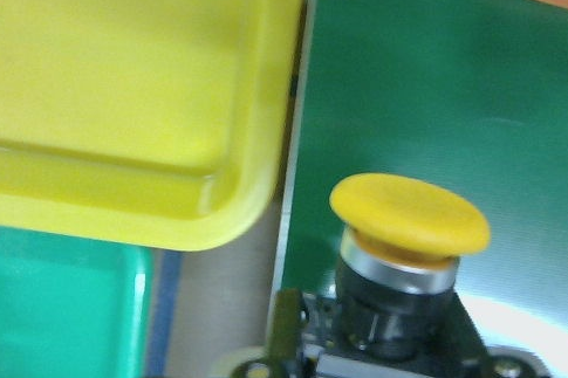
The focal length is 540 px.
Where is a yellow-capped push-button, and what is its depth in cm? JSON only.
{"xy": [399, 212], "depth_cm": 13.3}
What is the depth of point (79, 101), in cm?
24.1
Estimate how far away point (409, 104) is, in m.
0.18
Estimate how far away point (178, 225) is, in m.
0.22
